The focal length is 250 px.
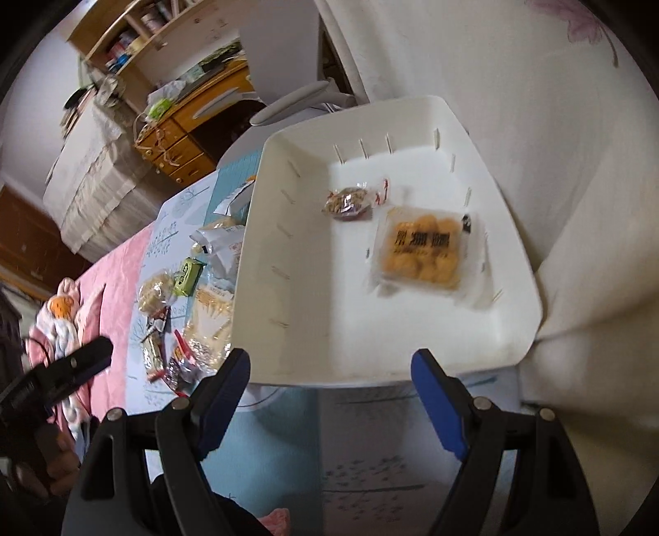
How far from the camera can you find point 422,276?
222 mm

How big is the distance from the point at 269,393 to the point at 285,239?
0.19m

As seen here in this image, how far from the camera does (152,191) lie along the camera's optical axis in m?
1.23

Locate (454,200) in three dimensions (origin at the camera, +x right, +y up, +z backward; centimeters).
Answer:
(15.2, 10.2, -27.1)

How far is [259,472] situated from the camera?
233 mm

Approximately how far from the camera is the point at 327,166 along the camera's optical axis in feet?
1.17

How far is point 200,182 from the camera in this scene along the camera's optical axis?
0.51m

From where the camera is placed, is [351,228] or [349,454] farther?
[351,228]

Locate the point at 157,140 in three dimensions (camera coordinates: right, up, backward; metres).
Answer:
(-0.943, 0.776, -0.969)

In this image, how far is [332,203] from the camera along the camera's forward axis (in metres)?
0.30

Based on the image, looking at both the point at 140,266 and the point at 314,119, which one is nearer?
the point at 314,119

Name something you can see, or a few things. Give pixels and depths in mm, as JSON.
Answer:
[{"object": "small dark nut snack pack", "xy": [350, 202], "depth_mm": 293}, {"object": "white bin", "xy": [288, 297], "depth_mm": 289}]

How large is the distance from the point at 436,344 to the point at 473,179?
0.577 feet

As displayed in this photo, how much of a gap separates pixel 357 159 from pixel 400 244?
0.18 metres

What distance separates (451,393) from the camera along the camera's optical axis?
0.240ft

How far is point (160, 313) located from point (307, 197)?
12.66 inches

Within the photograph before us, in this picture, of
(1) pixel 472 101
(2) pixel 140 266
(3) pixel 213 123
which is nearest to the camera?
(1) pixel 472 101

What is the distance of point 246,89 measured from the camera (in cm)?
84.9
